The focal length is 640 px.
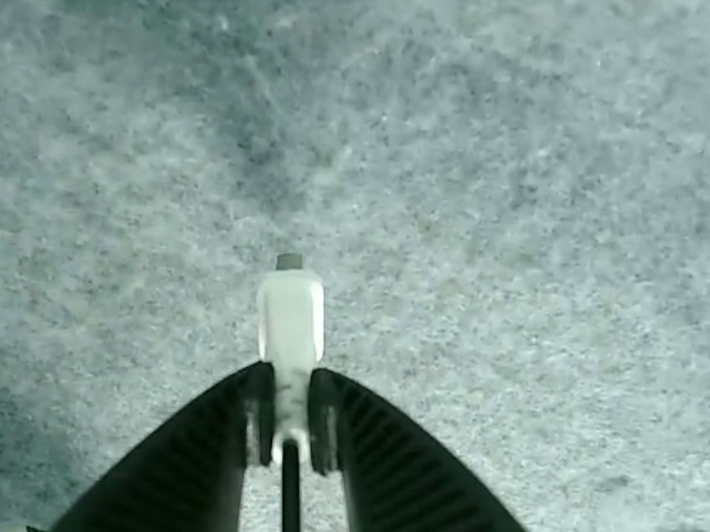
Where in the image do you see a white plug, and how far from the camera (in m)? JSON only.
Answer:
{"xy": [291, 321], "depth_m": 0.133}

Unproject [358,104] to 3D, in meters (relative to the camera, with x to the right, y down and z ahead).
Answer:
(0.001, -0.041, 0.165)

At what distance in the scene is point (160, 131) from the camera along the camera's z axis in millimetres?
167

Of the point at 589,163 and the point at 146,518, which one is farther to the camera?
the point at 589,163

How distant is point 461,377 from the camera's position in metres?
0.206

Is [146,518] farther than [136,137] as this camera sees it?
No

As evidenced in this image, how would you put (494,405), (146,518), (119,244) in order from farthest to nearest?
(494,405) → (119,244) → (146,518)

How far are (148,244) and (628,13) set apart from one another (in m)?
0.139

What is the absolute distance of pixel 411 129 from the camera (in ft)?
0.554

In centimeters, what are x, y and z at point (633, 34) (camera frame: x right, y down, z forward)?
(6.8, -5.7, 16.0)

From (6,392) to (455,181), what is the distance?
0.161 meters

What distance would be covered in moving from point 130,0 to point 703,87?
5.65 inches

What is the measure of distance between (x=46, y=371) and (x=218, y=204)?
8.6 centimetres

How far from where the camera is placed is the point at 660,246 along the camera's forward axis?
0.184 m

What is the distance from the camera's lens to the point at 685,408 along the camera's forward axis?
0.687ft

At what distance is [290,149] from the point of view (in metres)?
0.170

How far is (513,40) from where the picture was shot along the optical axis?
0.160m

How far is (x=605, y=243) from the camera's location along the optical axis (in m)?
0.183
